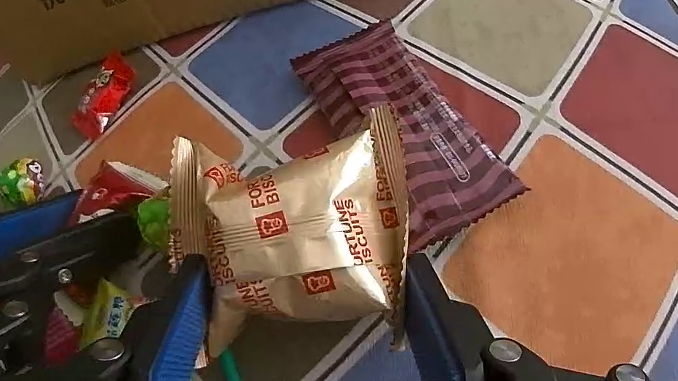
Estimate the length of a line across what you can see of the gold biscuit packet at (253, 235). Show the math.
Physical size ≈ 6.5 cm
Edge pixels: (170, 244), (407, 221)
Size in pixels = sqrt((407 - 170)^2 + (244 - 221)^2) = 238 px
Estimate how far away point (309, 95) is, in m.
0.18
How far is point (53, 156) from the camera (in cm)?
20.5
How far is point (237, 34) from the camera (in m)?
0.22
